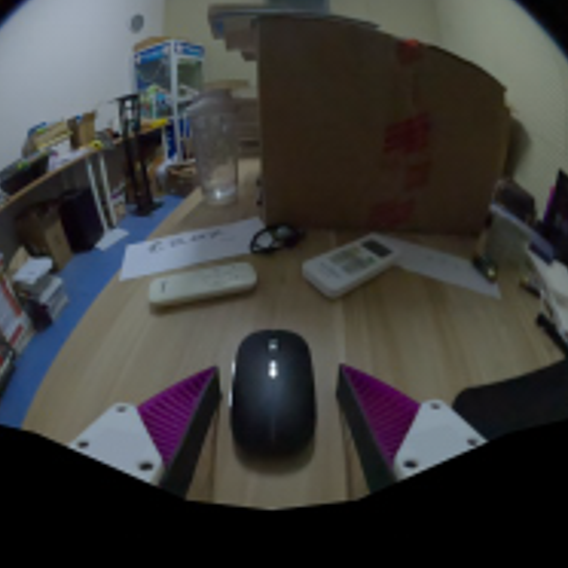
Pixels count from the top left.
Is the spot at (230, 435) at a shallower depth than the spot at (102, 309)? Yes or no? yes
Please tell me the depth of the spot at (319, 355) as seen from the camera. approximately 8.6 inches
distance camera the spot at (426, 386) approximately 7.4 inches
Camera-to-spot at (447, 74) range? approximately 8.6 inches
Work out how far the spot at (279, 410) is from the camera's viewpoint. approximately 5.7 inches
Find the distance between the spot at (200, 270) and the camera. approximately 11.3 inches
Compute the norm of the vector from the spot at (279, 410) to the spot at (447, 74). approximately 16.8 inches
What's the length of the vector from the spot at (200, 270) to the spot at (102, 309)? approximately 5.0 inches
